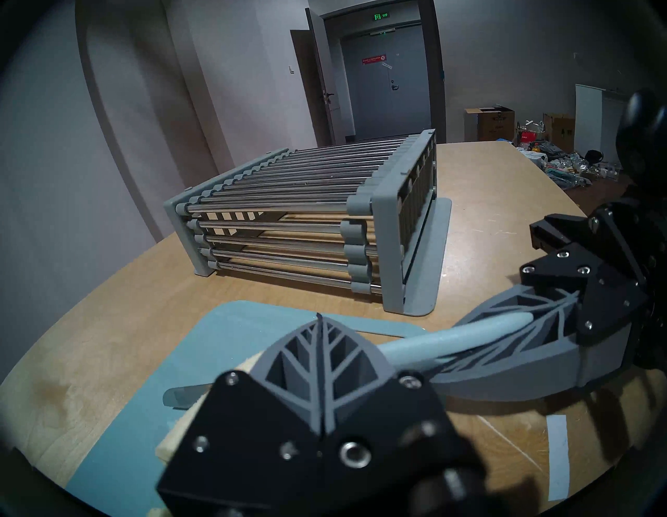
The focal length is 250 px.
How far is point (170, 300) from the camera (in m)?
0.251
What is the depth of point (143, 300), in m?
0.261
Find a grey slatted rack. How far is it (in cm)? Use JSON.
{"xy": [381, 228], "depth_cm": 14.5}
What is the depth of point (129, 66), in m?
1.167
